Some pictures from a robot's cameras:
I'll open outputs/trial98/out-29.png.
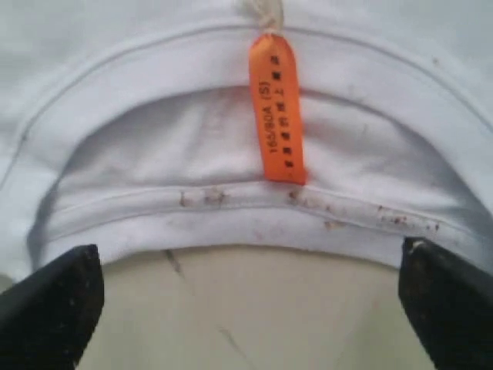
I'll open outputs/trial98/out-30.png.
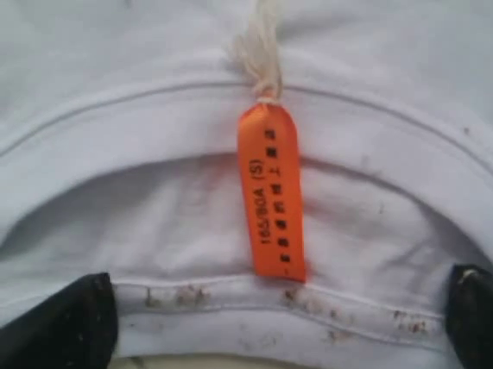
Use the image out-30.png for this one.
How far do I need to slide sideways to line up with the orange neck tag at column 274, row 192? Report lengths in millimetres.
2 millimeters left
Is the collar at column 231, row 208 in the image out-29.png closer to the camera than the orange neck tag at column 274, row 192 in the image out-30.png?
No
